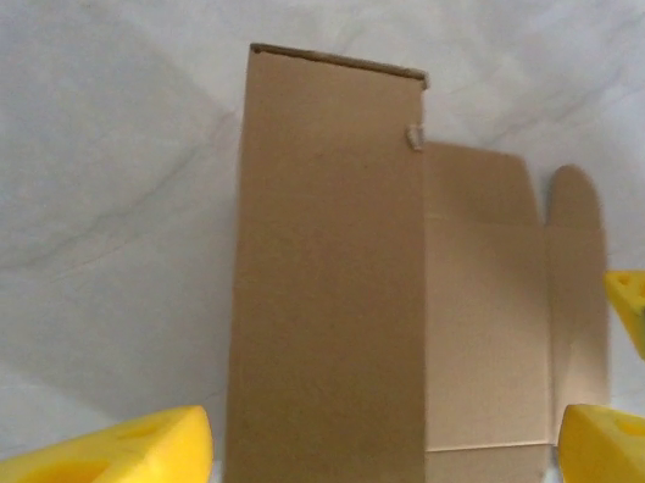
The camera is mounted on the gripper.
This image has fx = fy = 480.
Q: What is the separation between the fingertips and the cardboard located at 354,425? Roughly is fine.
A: 23mm
